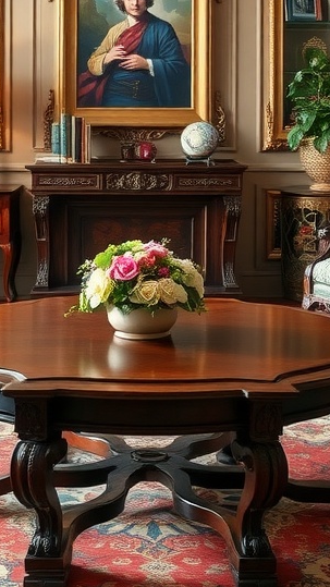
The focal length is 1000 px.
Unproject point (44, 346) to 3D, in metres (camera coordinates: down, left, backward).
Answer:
(0.15, 0.35, -2.88)

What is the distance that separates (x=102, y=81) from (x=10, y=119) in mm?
667

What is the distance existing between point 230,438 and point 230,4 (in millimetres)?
4080

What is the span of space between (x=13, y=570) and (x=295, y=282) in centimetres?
409

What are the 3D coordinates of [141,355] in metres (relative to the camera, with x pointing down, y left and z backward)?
(0.17, 0.07, -2.78)

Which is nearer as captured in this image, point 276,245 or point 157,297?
point 157,297

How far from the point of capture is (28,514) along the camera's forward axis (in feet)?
10.0

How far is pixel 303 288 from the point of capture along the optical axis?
6.12 m

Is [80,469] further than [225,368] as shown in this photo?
Yes

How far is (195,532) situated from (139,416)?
0.67 m

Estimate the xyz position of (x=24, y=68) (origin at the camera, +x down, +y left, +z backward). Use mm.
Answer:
(-1499, 934, -6574)

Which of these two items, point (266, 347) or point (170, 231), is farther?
point (170, 231)

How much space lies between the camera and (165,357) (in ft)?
9.04

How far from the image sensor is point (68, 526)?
8.83ft

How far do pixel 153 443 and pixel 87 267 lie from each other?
974mm

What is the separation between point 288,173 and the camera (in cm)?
674

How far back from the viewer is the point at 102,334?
3.11m

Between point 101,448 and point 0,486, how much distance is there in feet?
1.27

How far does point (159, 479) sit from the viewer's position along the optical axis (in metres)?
3.09

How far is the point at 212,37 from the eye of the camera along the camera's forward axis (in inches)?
260

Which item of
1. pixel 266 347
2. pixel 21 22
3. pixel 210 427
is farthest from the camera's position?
pixel 21 22

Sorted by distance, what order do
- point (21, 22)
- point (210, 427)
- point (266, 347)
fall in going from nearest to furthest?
1. point (210, 427)
2. point (266, 347)
3. point (21, 22)

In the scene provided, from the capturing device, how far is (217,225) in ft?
21.4
